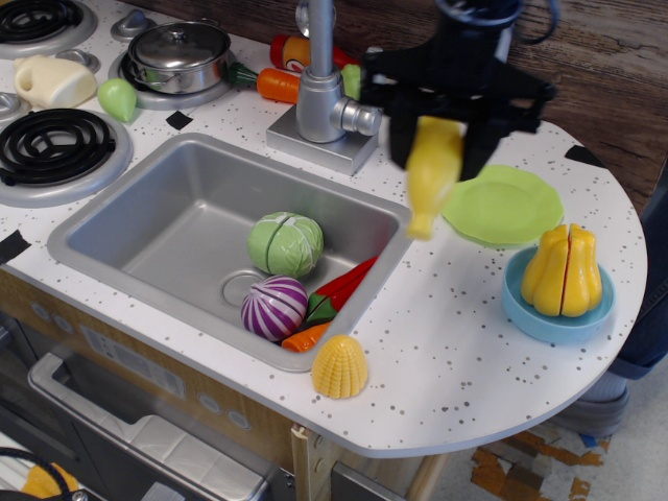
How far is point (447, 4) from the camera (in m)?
0.291
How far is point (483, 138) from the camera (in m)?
0.347
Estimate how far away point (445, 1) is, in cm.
29.3
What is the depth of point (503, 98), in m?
0.341
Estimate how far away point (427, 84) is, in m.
0.329
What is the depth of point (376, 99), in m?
0.351
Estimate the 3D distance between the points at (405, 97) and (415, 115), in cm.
1.2
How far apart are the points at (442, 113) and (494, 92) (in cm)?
3.3
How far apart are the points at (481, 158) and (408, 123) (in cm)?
4.8
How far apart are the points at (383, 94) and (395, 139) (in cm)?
2.7
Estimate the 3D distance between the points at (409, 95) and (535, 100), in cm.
6.7
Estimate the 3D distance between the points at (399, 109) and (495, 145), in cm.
5.8
